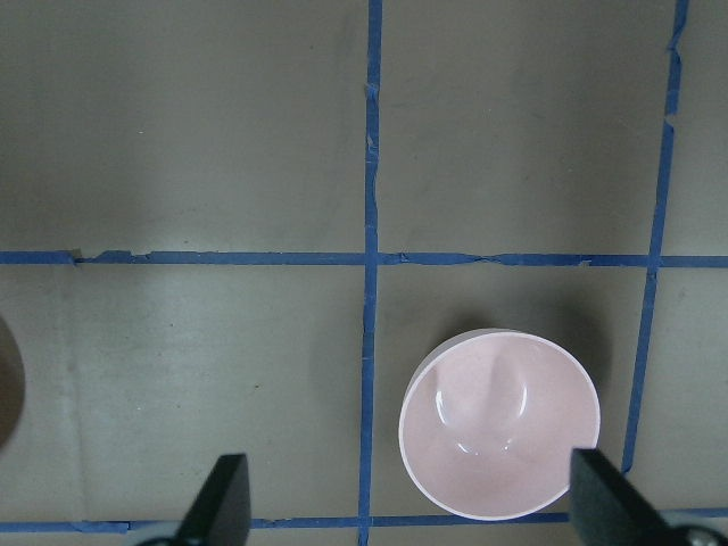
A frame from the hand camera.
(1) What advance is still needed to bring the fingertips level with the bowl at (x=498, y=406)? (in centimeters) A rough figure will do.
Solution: 28 centimeters
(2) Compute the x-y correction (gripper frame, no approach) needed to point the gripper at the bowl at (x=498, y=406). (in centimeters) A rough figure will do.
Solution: 10 centimeters to the right, 8 centimeters down
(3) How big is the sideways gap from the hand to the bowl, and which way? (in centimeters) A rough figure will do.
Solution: 10 centimeters to the right
